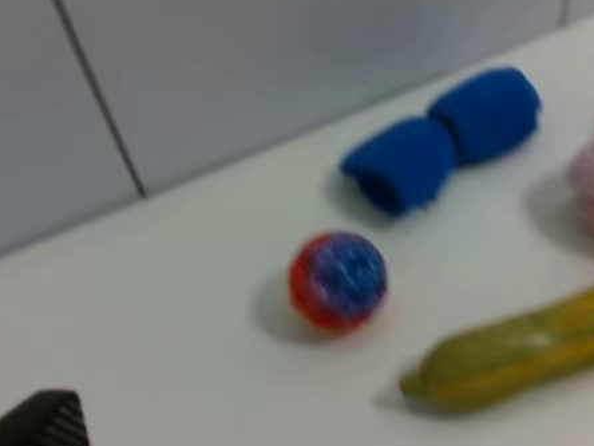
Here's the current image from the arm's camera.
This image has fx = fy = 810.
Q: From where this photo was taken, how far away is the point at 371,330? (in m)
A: 0.557 m
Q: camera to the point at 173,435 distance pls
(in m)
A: 0.524 m
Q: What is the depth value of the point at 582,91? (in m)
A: 0.693 m
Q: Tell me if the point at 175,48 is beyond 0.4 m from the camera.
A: Yep
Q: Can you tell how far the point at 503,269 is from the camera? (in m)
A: 0.576 m
